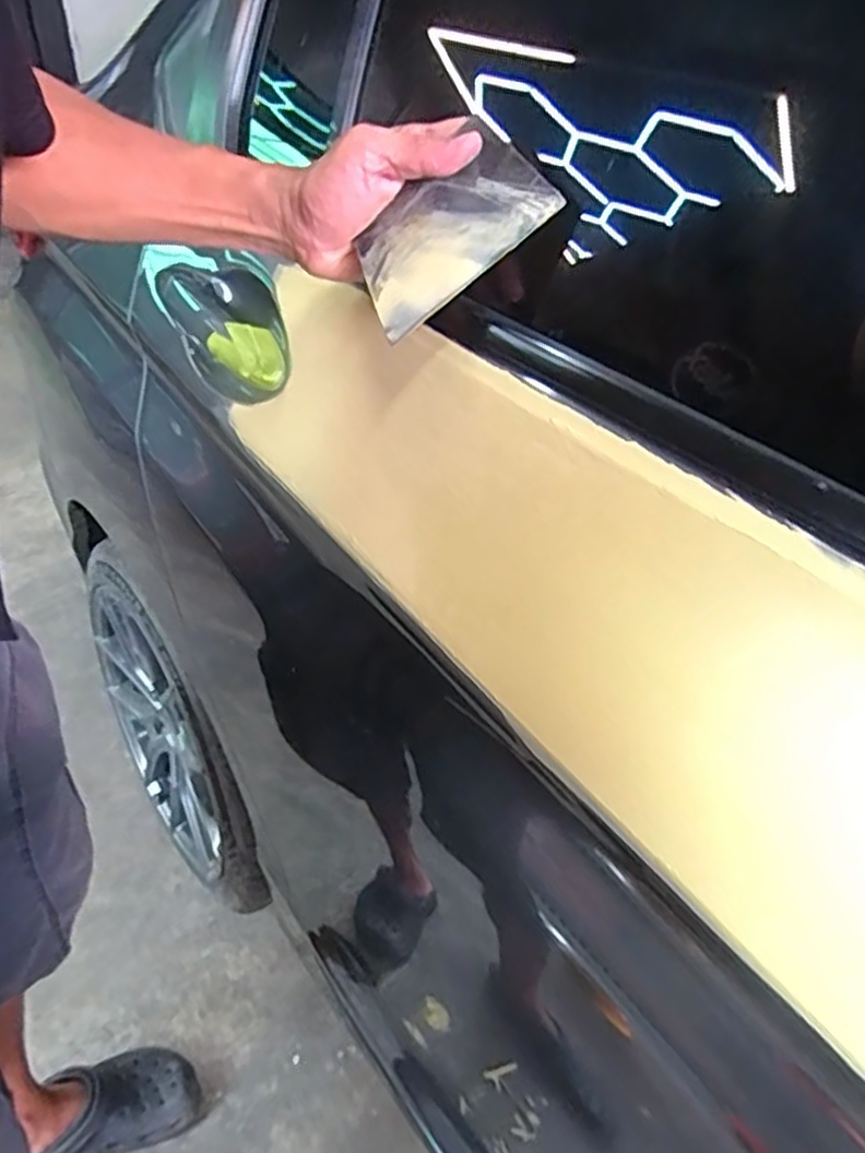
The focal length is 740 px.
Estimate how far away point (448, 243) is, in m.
0.430
